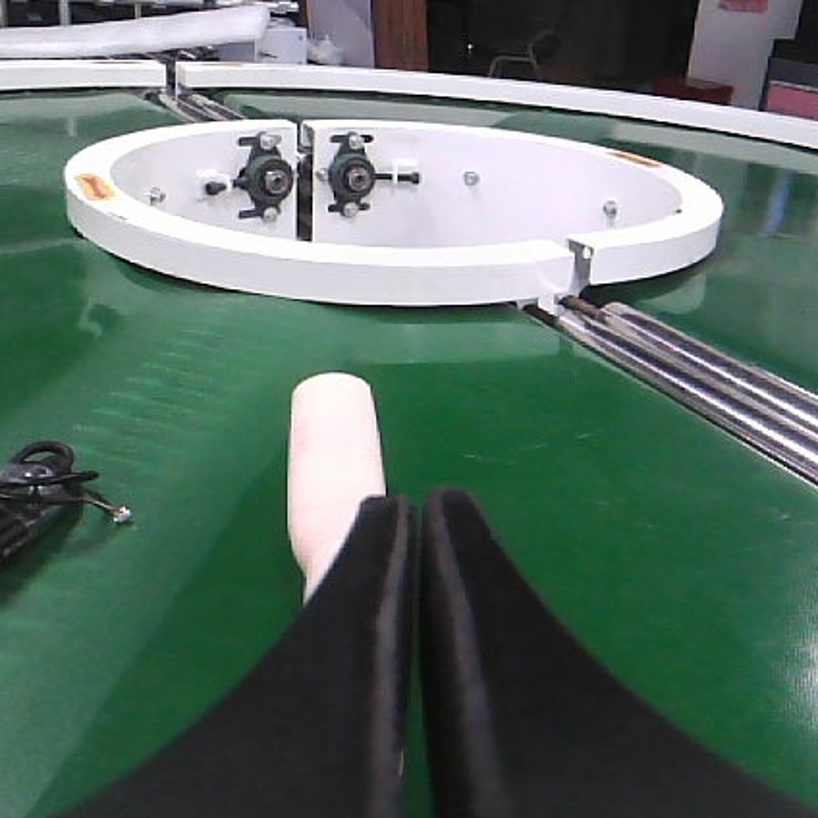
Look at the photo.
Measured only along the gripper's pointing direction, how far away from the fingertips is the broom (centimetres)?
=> 24.9
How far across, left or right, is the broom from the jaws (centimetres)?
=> 2.9 left
